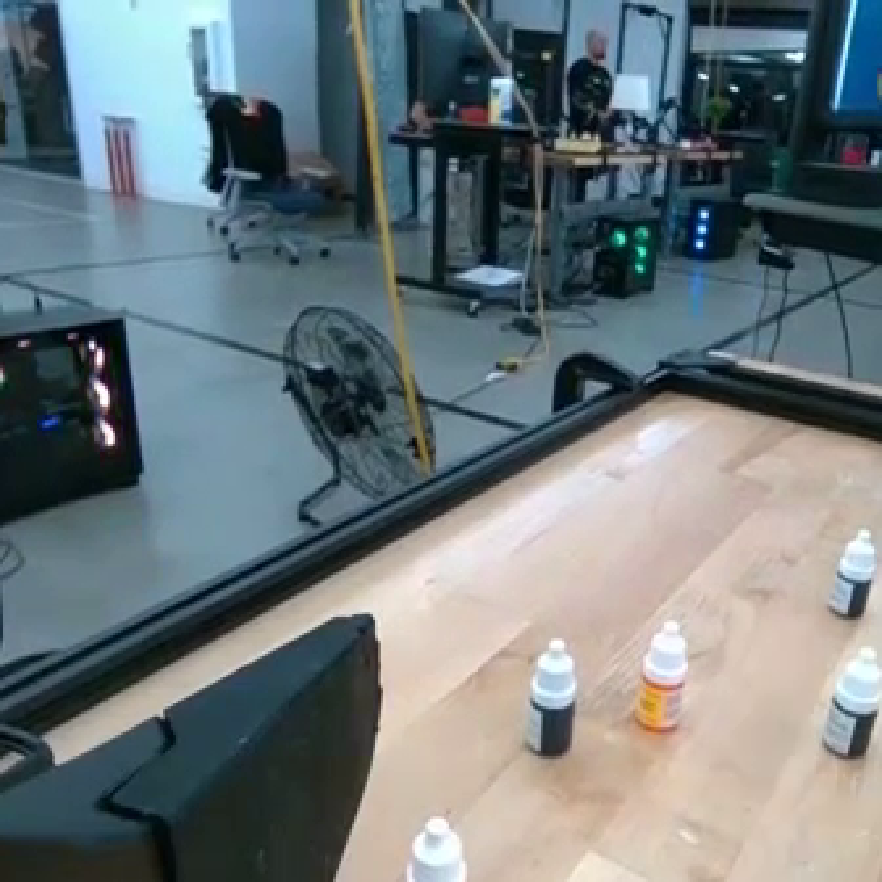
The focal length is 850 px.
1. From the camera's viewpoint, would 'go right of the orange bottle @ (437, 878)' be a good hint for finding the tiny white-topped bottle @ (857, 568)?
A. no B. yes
B. yes
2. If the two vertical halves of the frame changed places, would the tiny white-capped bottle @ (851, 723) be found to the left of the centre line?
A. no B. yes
B. yes
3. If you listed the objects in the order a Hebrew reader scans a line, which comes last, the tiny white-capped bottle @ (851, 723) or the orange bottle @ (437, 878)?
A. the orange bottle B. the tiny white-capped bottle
A. the orange bottle
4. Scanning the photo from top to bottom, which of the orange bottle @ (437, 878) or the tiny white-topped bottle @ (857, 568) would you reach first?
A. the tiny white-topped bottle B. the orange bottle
A. the tiny white-topped bottle
